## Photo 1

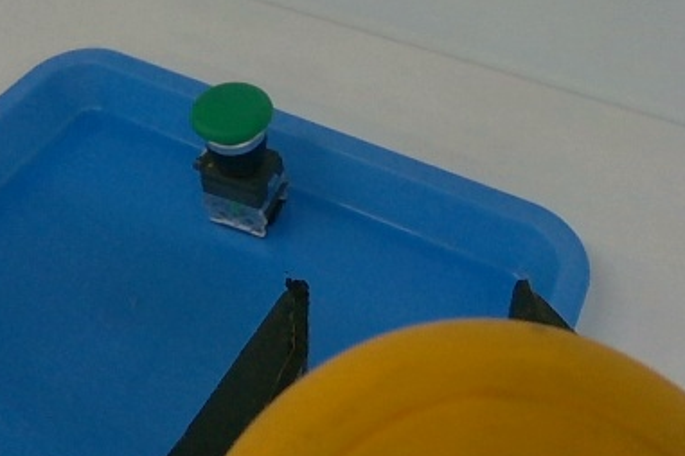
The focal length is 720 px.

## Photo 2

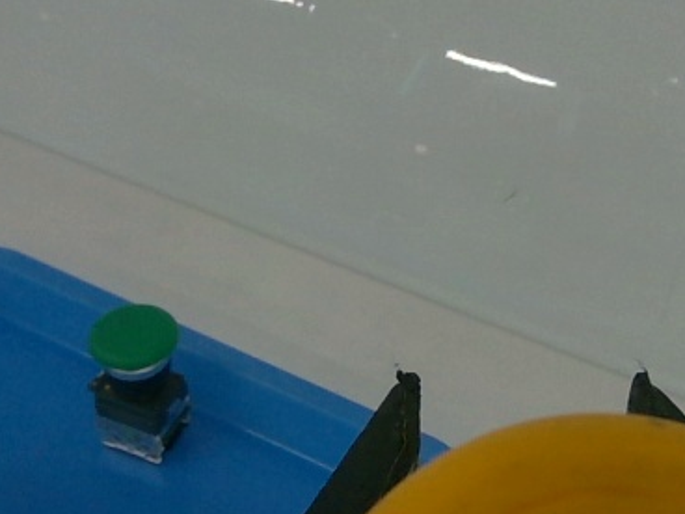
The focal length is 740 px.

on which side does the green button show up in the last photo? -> Left
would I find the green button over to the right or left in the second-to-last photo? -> Left
